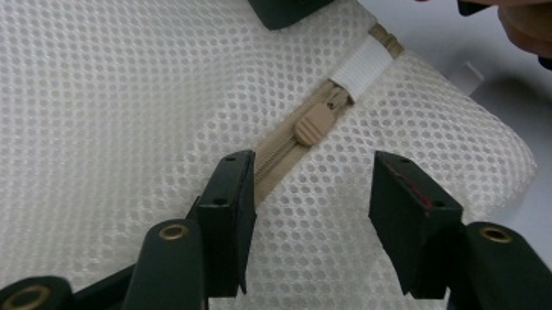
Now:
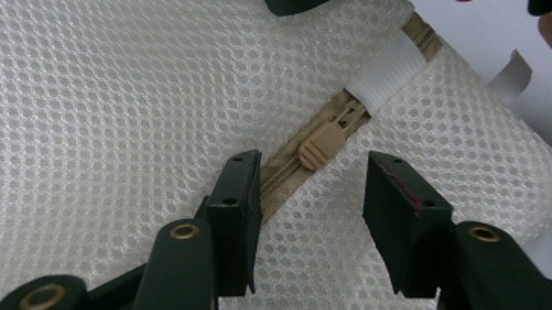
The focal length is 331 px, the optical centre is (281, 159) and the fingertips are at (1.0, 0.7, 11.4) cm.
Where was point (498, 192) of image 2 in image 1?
[476, 168]
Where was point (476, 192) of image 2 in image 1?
[458, 169]
